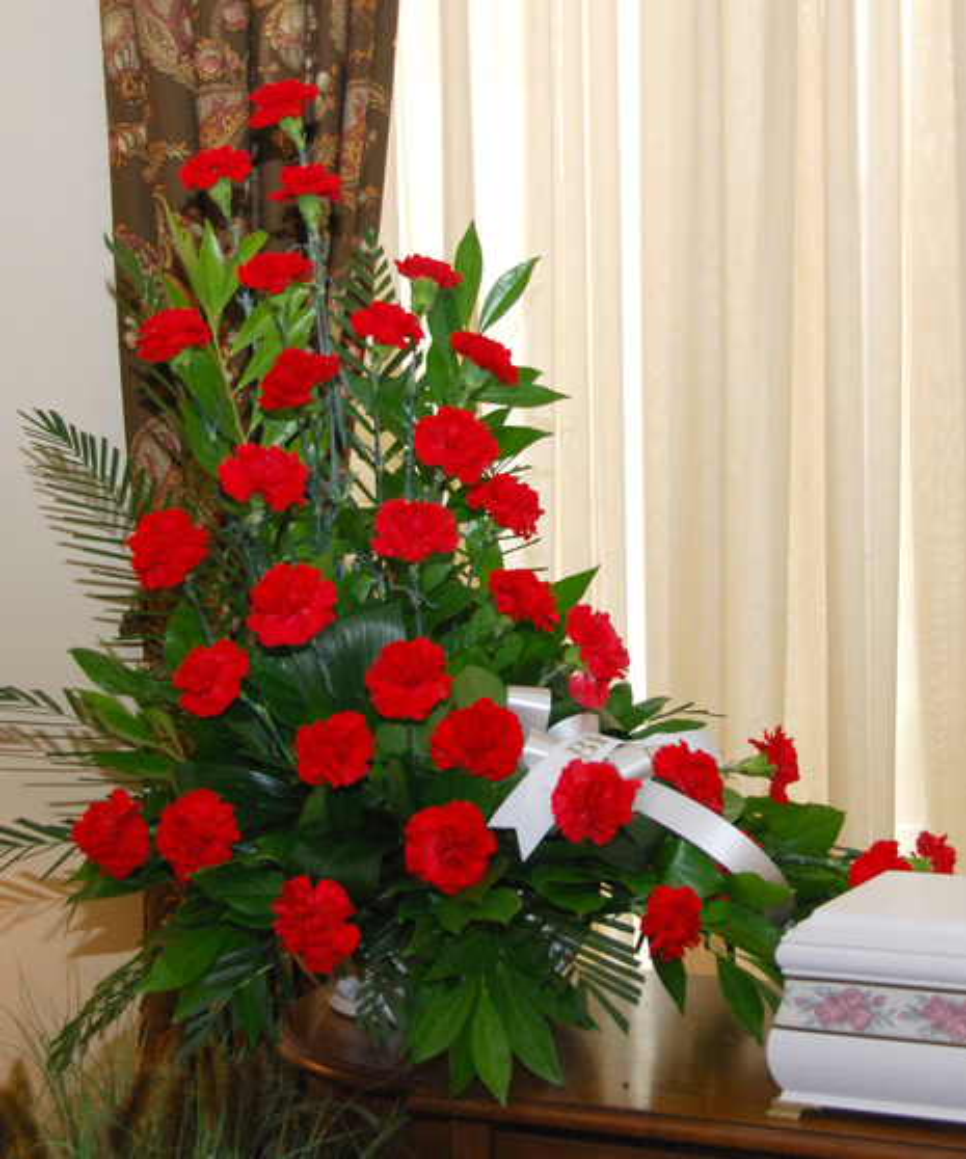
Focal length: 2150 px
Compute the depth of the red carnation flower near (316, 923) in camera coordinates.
1.606 m
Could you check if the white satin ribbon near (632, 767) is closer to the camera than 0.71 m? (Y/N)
N
